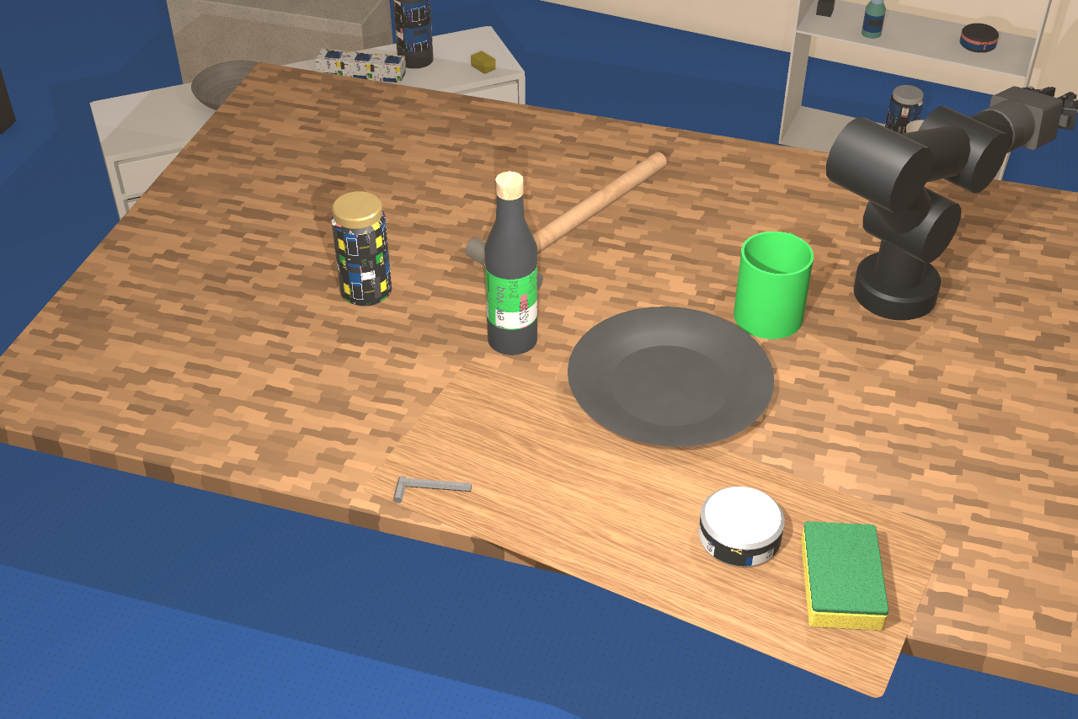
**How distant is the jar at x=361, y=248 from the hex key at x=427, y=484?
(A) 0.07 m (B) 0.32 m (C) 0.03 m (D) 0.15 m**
(B) 0.32 m

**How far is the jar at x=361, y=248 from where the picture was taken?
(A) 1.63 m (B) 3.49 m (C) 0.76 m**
(A) 1.63 m

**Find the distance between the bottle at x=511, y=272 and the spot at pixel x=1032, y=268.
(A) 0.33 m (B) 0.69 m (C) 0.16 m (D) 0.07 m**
(B) 0.69 m

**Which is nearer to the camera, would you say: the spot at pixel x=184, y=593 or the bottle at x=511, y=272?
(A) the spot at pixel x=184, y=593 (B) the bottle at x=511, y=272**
(B) the bottle at x=511, y=272

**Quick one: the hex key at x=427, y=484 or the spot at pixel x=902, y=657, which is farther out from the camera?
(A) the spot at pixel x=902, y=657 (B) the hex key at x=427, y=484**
(A) the spot at pixel x=902, y=657

